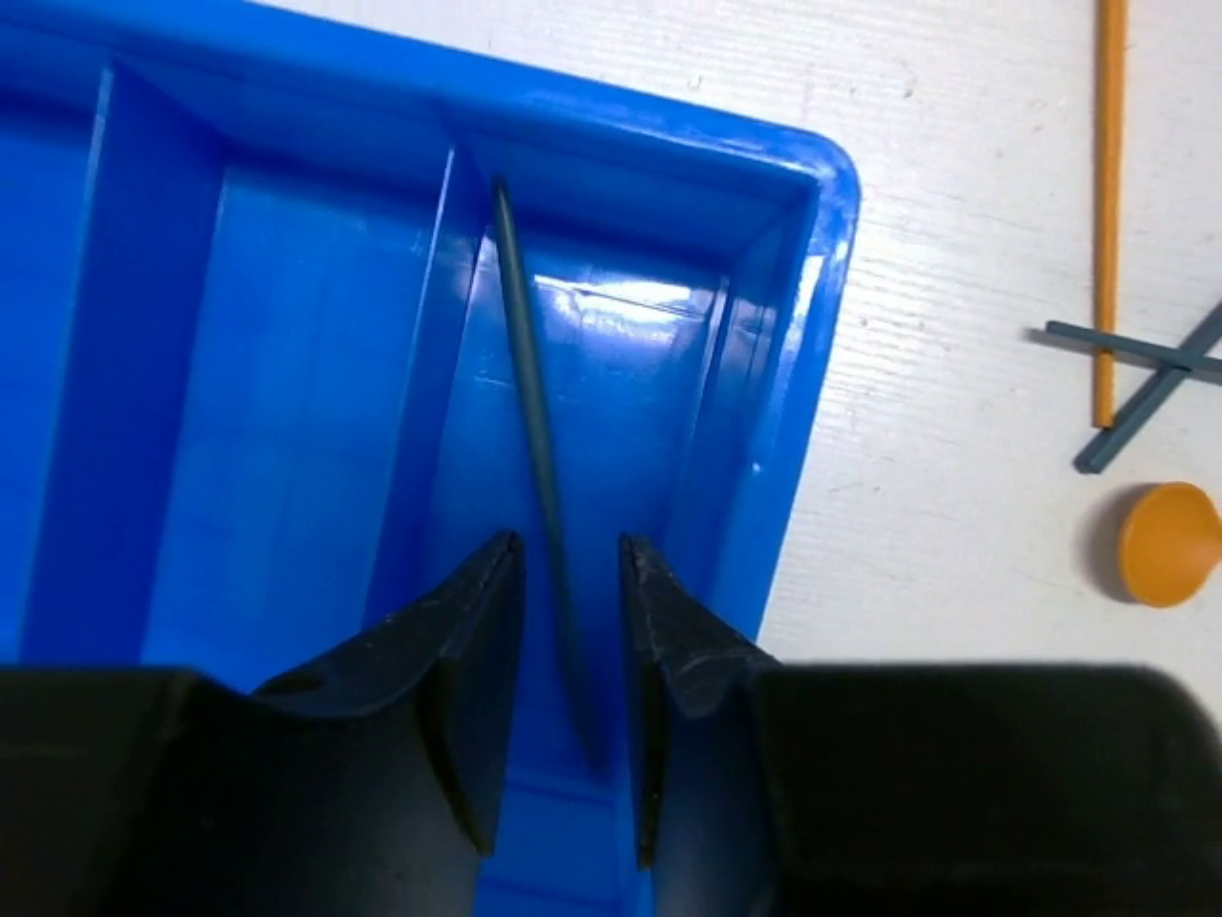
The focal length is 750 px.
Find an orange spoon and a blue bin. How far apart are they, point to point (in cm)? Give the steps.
Orange spoon: pixel (1173, 526), depth ≈ 24.0 cm
Blue bin: pixel (260, 421), depth ≈ 23.9 cm
Gap in the image plane ≈ 29.6 cm
Depth gap = 24.0 − 23.9 = 0.1 cm
Straight-line distance = √(gap in the image plane² + depth gap²) = √(29.6² + 0.1²) = 29.6 cm
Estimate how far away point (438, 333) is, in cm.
20.3
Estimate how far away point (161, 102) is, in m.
0.190
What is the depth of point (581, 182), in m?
0.190
